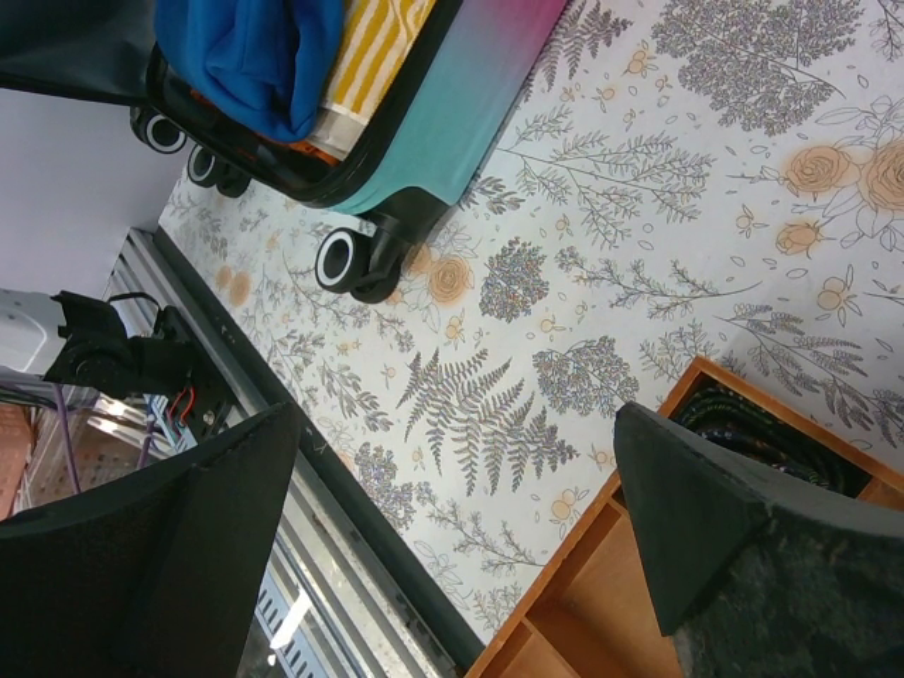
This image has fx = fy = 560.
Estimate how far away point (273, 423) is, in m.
0.131
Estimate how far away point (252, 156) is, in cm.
44.5
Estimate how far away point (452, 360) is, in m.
0.424
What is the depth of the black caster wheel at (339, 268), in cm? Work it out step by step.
True size: about 5.1 cm
Edge pixels: (333, 292), (351, 231)
Apparent size = sqrt((351 - 333)^2 + (292 - 231)^2) = 64 px
Depth = focal length * true size / apparent size = 560 * 5.1 / 64 = 44.6 cm
